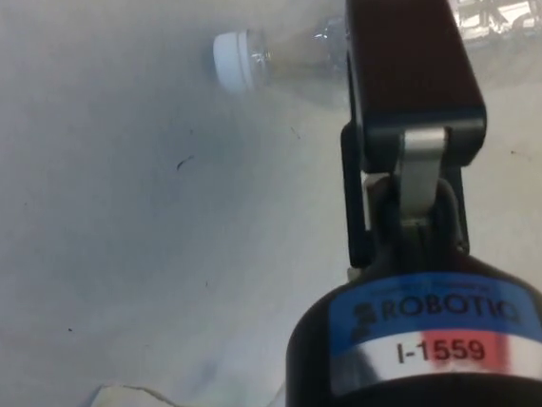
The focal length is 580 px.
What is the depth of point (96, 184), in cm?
40.5
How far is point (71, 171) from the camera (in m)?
0.396
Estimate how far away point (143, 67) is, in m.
0.348
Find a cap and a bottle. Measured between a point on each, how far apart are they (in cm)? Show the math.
Cap: pixel (231, 50), depth: about 30.1 cm
Bottle: pixel (525, 31), depth: about 28.1 cm
Offset in the image plane: about 14.4 cm
Depth offset = 30.1 - 28.1 = 2.0 cm
Distance = sqrt(offset in the image plane^2 + depth offset^2) = sqrt(14.4^2 + 2.0^2) = 14.5 cm
